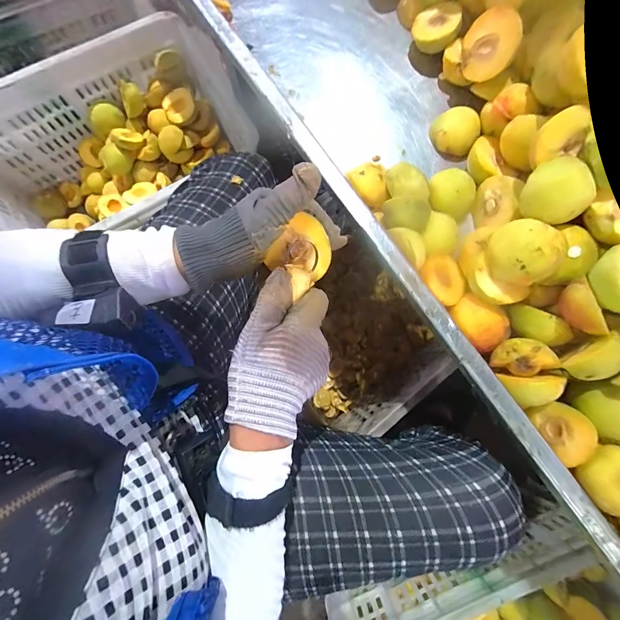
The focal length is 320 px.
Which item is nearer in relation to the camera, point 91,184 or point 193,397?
point 193,397

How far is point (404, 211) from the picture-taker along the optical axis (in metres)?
0.355

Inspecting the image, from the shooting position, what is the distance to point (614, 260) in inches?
11.39

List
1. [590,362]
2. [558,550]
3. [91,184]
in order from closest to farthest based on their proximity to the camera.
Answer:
1. [590,362]
2. [558,550]
3. [91,184]

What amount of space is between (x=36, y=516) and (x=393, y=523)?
268 millimetres

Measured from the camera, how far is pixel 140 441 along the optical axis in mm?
223

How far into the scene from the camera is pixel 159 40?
626mm

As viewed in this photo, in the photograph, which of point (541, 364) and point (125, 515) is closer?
point (125, 515)

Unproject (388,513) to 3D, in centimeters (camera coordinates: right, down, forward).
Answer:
(7.3, 18.9, 29.3)

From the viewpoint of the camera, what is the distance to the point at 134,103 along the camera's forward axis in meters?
0.645

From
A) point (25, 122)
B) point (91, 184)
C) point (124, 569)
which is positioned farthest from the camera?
point (91, 184)

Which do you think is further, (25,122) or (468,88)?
(25,122)

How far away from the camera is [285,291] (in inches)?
10.02

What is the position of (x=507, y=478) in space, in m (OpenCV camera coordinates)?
(0.192, 0.164, 0.307)

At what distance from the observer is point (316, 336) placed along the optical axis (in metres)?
0.258

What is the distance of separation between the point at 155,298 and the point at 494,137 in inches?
17.33

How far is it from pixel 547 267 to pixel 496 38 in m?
0.284

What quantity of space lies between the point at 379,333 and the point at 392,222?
1.191 ft

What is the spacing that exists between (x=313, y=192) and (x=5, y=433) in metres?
0.236

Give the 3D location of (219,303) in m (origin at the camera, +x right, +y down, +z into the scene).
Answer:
(-0.114, -0.008, 0.398)

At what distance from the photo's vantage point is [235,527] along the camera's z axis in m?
0.232

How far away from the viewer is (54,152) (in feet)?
2.287

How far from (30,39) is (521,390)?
101.8 centimetres
